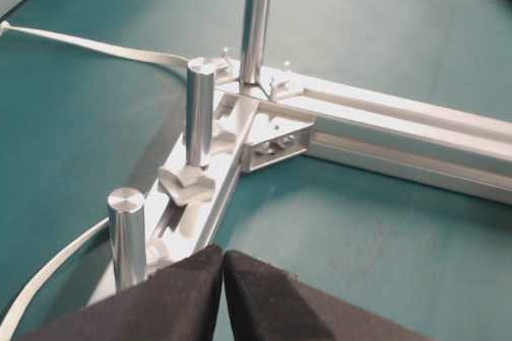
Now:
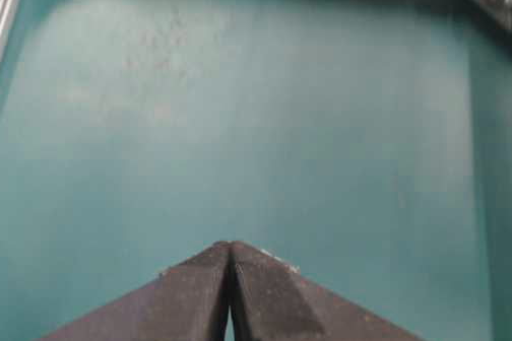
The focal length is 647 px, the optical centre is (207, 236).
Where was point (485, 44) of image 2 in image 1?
out of view
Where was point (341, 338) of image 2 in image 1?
on the gripper
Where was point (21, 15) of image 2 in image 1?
[236, 206]
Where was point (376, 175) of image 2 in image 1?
out of view
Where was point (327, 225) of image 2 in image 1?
out of view
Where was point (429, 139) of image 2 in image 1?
out of view
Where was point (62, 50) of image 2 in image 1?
[271, 242]
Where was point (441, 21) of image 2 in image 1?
out of view
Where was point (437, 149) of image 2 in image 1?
out of view
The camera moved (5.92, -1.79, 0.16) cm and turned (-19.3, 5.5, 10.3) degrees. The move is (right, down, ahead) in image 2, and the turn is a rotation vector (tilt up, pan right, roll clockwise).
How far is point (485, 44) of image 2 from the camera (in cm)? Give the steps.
Same point in image 1: out of view, so can't triangulate
Depth by eye ≈ 31.1 cm
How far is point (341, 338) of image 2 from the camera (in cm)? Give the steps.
Same point in image 1: it moves with the camera, so can't triangulate
Depth by eye ≈ 9.7 cm
